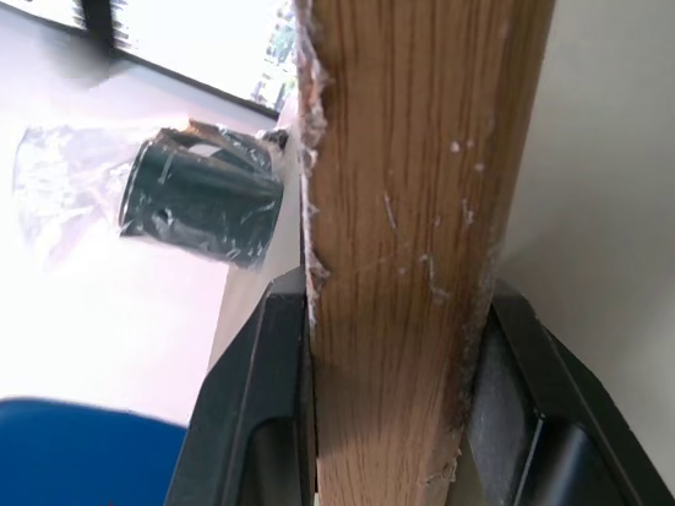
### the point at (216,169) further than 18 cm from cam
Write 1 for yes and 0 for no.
1

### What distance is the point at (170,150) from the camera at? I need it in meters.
0.387 m

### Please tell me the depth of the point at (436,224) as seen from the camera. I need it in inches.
2.5 in

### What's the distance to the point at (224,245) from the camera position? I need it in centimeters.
40.9 cm

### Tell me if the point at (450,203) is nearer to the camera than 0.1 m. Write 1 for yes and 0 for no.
1

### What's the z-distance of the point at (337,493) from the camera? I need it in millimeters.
97 mm

